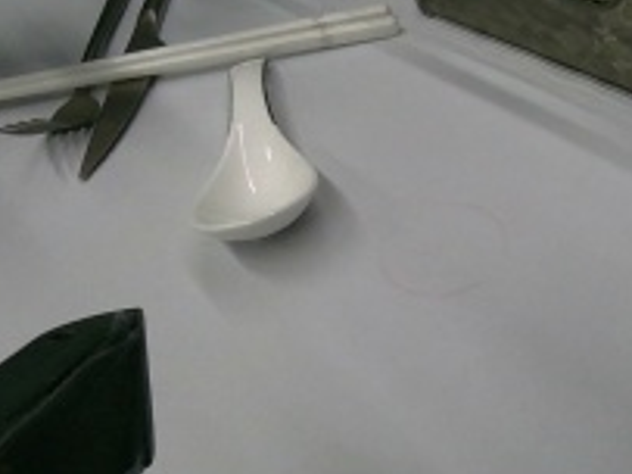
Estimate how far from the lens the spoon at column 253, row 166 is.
24.3 cm
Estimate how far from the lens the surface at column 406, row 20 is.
30.9 cm
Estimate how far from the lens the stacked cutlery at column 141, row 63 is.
33.3 cm
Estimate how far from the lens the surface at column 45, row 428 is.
6.9 cm
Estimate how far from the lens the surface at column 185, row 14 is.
37.4 cm
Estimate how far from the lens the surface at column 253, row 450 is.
17.5 cm
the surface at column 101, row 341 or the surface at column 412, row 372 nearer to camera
The surface at column 101, row 341
